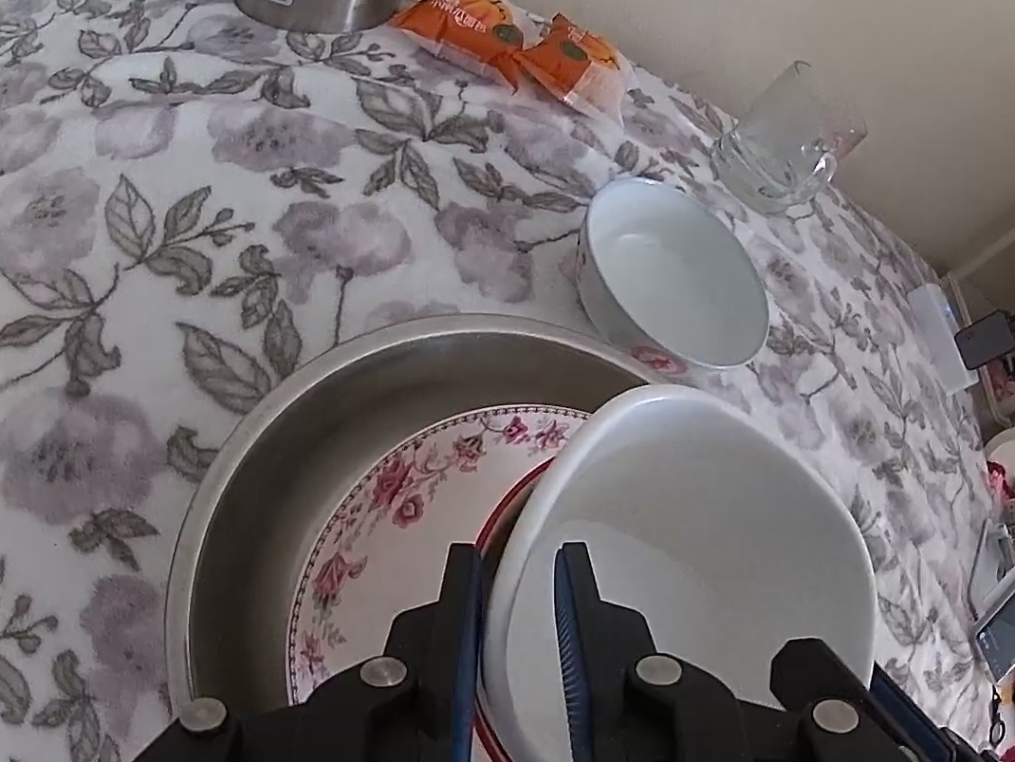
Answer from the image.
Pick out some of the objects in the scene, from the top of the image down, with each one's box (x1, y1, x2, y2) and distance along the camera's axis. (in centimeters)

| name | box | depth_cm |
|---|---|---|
| orange snack packet | [518, 13, 633, 124] | 34.2 |
| clear glass mug | [710, 61, 867, 214] | 36.3 |

